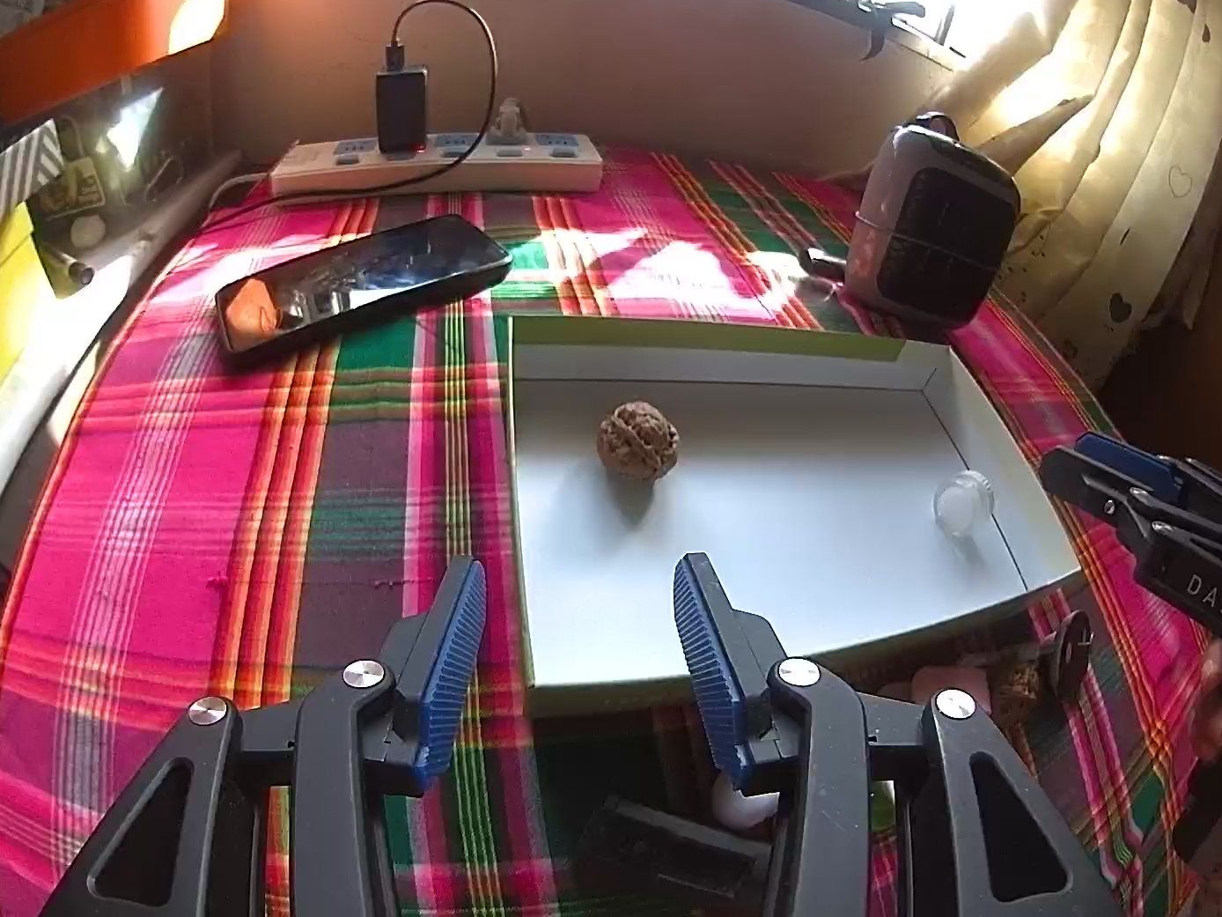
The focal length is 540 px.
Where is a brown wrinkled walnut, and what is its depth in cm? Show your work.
Location: (638, 446)
Edge pixels: (609, 415), (666, 472)
Span in the image = √((666 - 609)² + (472 - 415)²) = 81 px
Physical span ≈ 2.9 cm
Distance = focal length · physical span / span in the image = 540 · 2.9 / 81 = 19.3 cm
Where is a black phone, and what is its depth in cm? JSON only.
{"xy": [359, 283], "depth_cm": 25.9}
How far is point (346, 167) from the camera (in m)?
0.34
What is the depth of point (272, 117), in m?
0.42
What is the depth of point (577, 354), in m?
0.23
